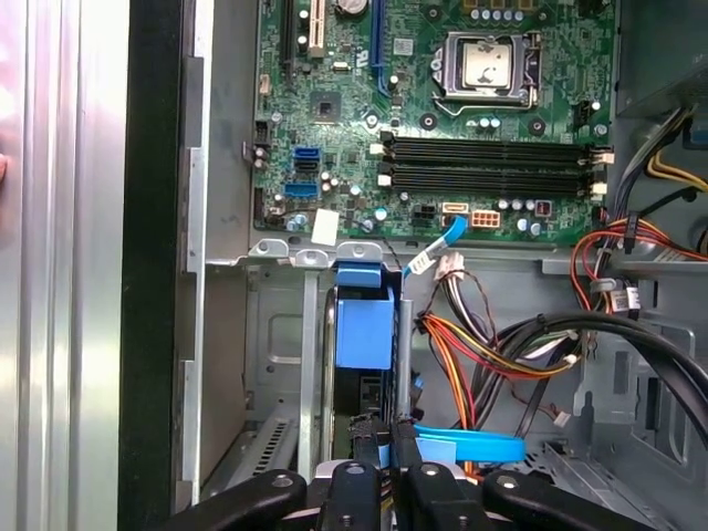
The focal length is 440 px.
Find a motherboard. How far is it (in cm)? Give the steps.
Location: (409, 115)
Endpoints: (254, 114), (609, 123)
Size in the image = √((609 − 254)² + (123 − 114)²) = 355 px
True size ≈ 24.9 cm
Depth = focal length × true size ÷ size in the image = 440 × 24.9 ÷ 355 = 30.9 cm
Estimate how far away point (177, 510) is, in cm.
15.8
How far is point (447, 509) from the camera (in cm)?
9.0
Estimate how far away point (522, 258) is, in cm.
31.4
